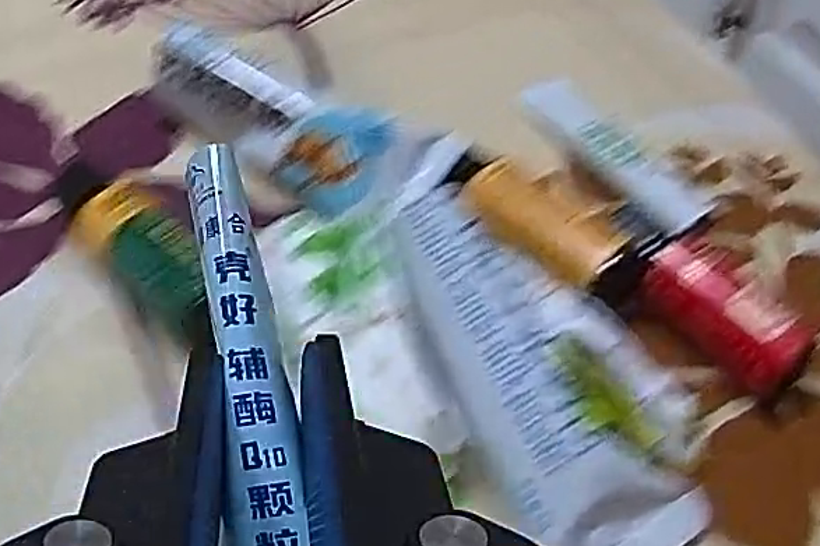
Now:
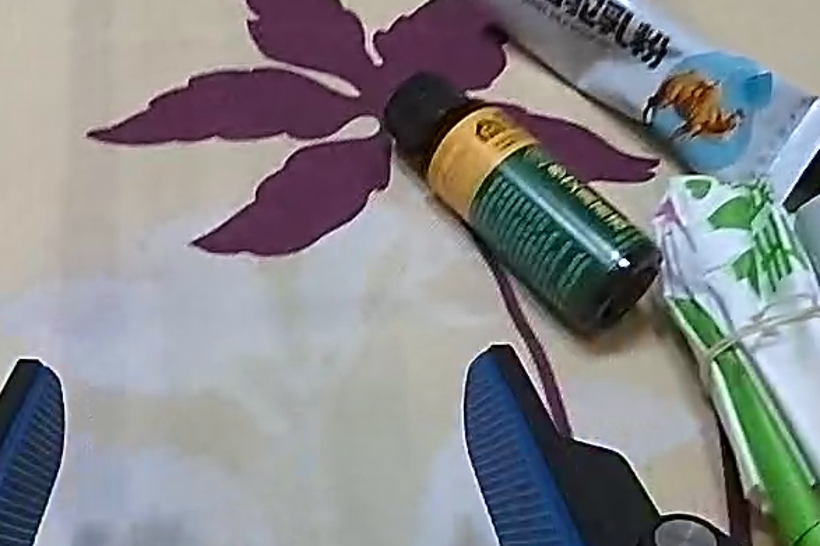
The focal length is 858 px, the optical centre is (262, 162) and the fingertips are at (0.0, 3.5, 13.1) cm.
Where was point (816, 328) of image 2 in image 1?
[387, 330]
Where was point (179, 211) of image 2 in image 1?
out of view
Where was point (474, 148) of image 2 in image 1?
[97, 221]
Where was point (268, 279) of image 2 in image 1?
out of view
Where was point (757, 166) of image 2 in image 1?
[383, 201]
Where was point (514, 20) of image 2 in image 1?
[180, 109]
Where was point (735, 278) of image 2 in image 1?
[310, 296]
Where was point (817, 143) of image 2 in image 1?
[440, 174]
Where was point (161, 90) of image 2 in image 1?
out of view
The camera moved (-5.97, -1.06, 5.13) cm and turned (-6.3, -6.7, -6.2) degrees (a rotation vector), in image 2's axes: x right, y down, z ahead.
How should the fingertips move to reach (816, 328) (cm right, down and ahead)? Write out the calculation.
In image 1: (387, 330)
Lens distortion: too large to triangulate
Estimated depth ≈ 13.9 cm
Right of the camera ≈ 10.8 cm
Down from the camera ≈ 3.2 cm
From the fingertips = (right, down, depth) − fingertips = (10.8, 3.2, 13.9) − (0.0, 3.5, 13.1) = (10.8, -0.3, 0.8) cm
Would the fingertips close on that exact spot? no
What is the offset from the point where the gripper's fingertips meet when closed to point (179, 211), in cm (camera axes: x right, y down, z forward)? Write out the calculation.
In image 1: out of view, so can't triangulate
Estimated depth ≈ 18.9 cm
Right of the camera = (x − centre x) × depth ÷ focal length = (179 − 262) × 18.9 ÷ 858 = -1.8 cm
Down from the camera = (y − centre y) × depth ÷ focal length = (211 − 162) × 18.9 ÷ 858 = 1.1 cm
From the fingertips = (right, down, depth) − fingertips = (-1.8, 1.1, 18.9) − (0.0, 3.5, 13.1) = (-1.8, -2.4, 5.8) cm
Would the fingertips close on that exact spot? no
